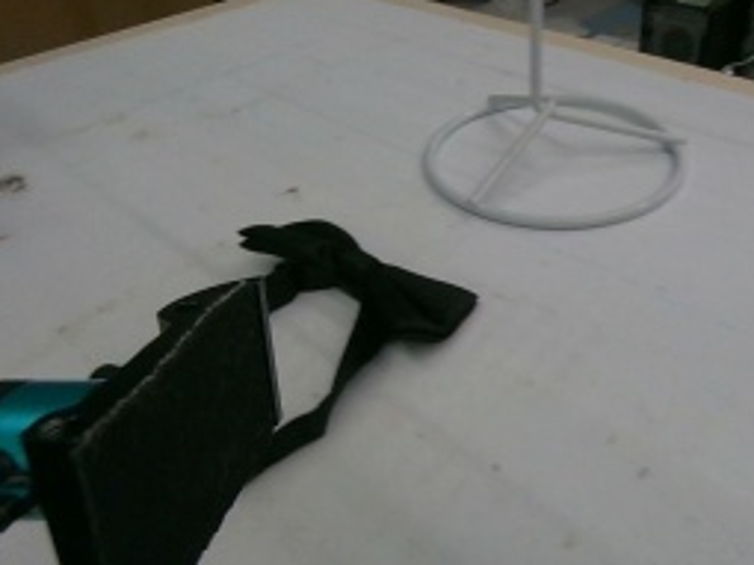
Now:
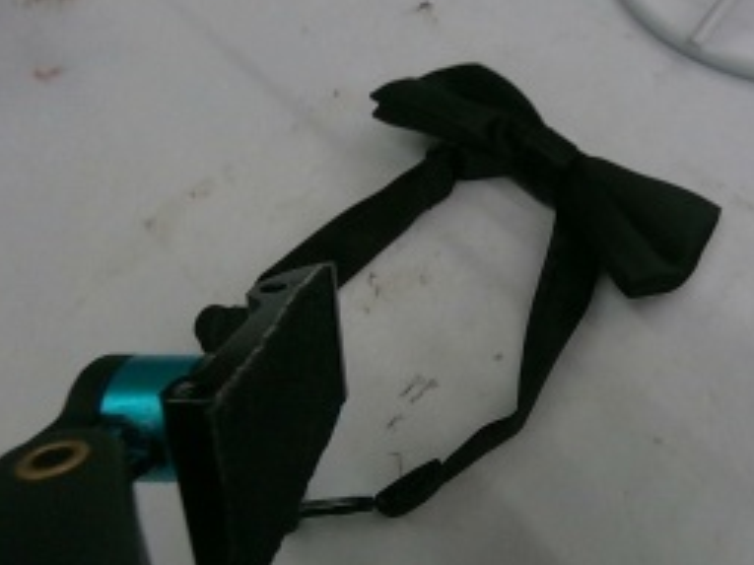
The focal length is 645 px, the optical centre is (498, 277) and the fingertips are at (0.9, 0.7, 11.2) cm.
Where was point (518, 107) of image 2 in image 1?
[342, 240]
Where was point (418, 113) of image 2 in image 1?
[271, 243]
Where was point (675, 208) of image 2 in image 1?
[441, 293]
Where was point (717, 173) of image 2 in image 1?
[481, 278]
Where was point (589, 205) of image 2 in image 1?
[382, 293]
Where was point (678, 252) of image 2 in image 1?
[441, 318]
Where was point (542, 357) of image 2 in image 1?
[339, 381]
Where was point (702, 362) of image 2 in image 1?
[456, 387]
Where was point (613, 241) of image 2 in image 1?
[396, 314]
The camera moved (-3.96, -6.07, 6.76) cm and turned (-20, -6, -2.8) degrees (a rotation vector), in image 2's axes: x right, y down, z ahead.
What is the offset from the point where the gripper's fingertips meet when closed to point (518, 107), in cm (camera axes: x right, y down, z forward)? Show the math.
Match in image 1: (342, 240)
Lens distortion: small
Without the rotation = (342, 240) rotated by (20, 6, 2.8) degrees = (410, -4)
Parallax in y = -4 - 107 = -111 px
Pixels from centre = -4 - 277 = -281 px
Depth = (focal length · move down - pixels from centre · move ahead) / parallax = (645 · (-6.07) - (-281) · 6.76) / (-111) = (-3915.15 - (-1899.56)) / (-111) = -2015.59 / (-111) = 18.2 cm
Right of the camera = (x - centre x) · depth / focal length = (518 - 498) · 18.2 / 645 = 0.6 cm
Down from the camera = (y - centre y) · depth / focal length = (107 - 277) · 18.2 / 645 = -4.8 cm
Offset = (right, down, depth) - fingertips = (0.6, -4.8, 18.2) - (0.9, 0.7, 11.2) = (-0.3, -5.5, 7.0) cm
Between the fingers? no
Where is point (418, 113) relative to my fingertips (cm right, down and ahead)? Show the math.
Match in image 1: (271, 243)
Lens distortion: small
Without the rotation = (271, 243) rotated by (20, 6, 2.8) degrees = (337, -3)
Parallax in y = -3 - 113 = -116 px
Pixels from centre = -3 - 277 = -280 px
Depth = (focal length · move down - pixels from centre · move ahead) / parallax = (645 · (-6.07) - (-280) · 6.76) / (-116) = (-3915.15 - (-1892.8)) / (-116) = -2022.35 / (-116) = 17.4 cm
Right of the camera = (x - centre x) · depth / focal length = (418 - 498) · 17.4 / 645 = -2.2 cm
Down from the camera = (y - centre y) · depth / focal length = (113 - 277) · 17.4 / 645 = -4.4 cm
Offset = (right, down, depth) - fingertips = (-2.2, -4.4, 17.4) - (0.9, 0.7, 11.2) = (-3.1, -5.1, 6.2) cm
Between the fingers? no
